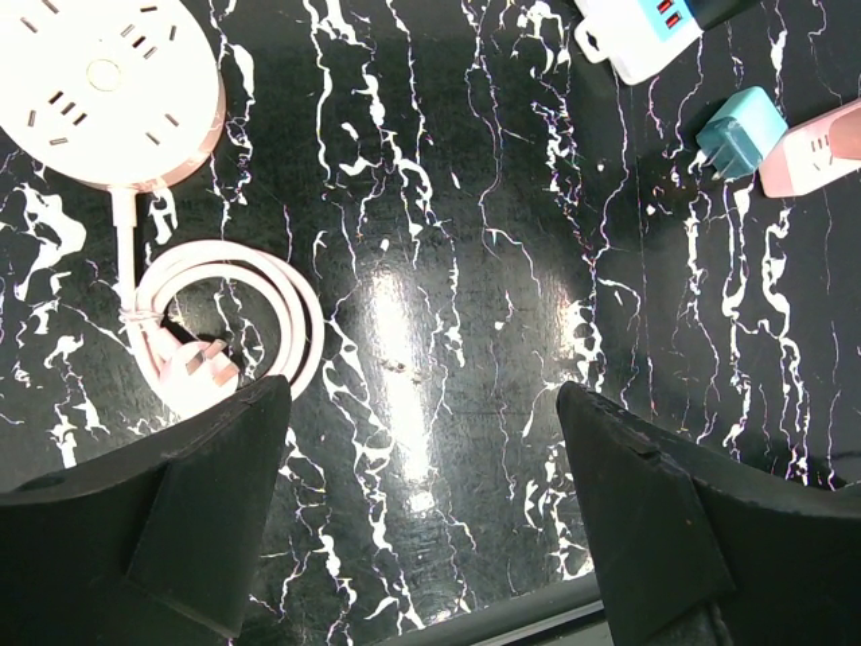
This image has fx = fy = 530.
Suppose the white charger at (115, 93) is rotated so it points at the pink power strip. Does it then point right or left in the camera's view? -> right
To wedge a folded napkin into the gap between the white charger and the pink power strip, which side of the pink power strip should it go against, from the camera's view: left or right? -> left
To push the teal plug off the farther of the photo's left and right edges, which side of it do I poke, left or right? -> right
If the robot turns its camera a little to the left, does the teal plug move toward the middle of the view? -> no
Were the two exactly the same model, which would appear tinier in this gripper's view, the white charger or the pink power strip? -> the pink power strip
